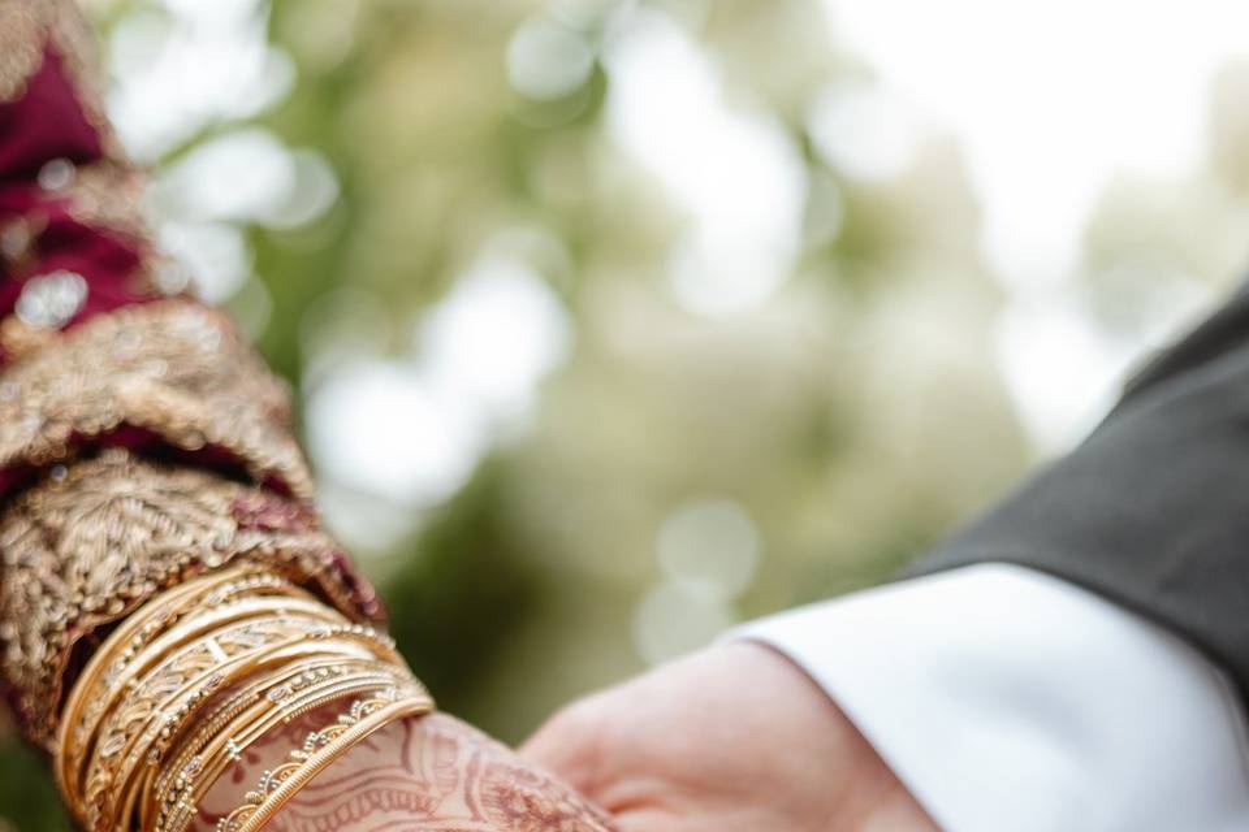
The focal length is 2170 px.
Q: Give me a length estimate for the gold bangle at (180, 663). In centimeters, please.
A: My estimate is 6.3 centimetres.
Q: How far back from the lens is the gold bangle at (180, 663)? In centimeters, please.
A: It's roughly 45.1 centimetres from the lens.
